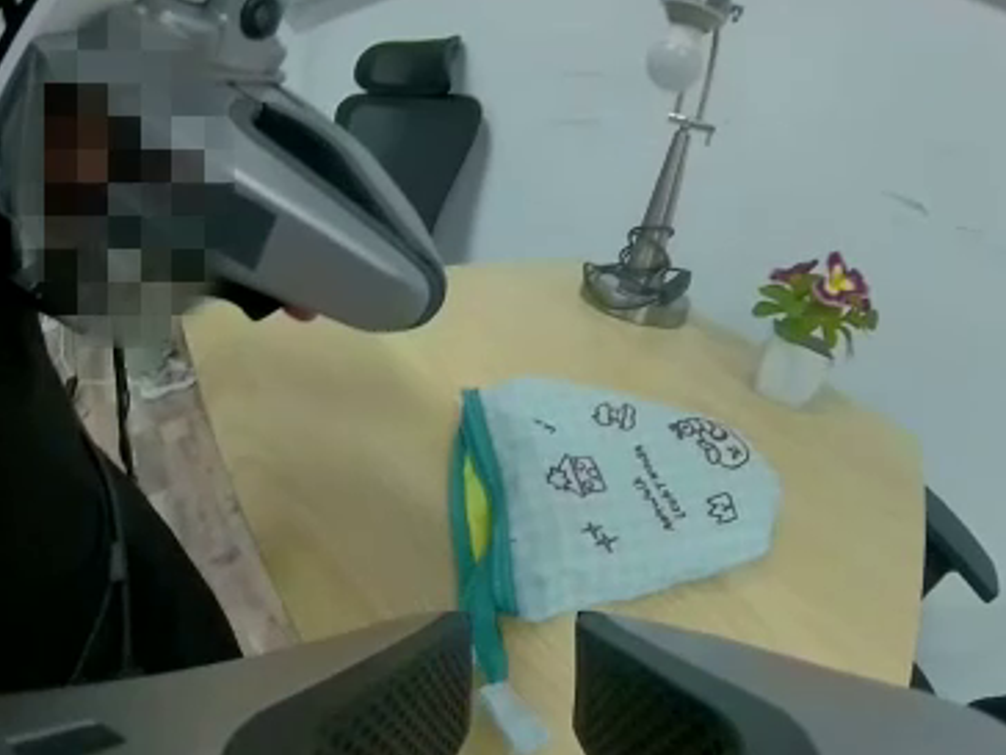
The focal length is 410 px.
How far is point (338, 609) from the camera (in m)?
0.166
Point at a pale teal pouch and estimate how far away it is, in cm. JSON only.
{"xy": [623, 496], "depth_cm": 20.3}
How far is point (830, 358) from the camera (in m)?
0.357
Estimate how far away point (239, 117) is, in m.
0.092
